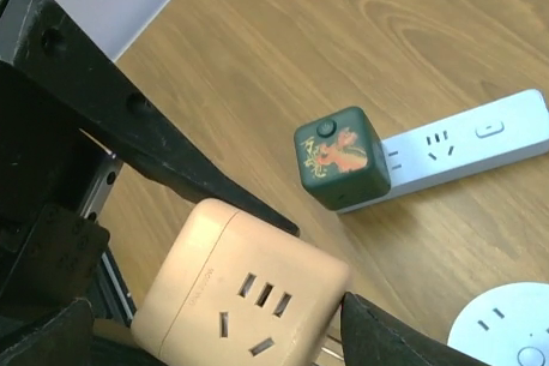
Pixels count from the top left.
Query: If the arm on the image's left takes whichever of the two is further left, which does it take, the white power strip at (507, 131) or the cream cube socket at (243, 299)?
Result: the cream cube socket
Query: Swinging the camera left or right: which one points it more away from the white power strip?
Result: left
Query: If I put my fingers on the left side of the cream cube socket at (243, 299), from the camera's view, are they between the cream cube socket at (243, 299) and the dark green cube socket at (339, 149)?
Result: no
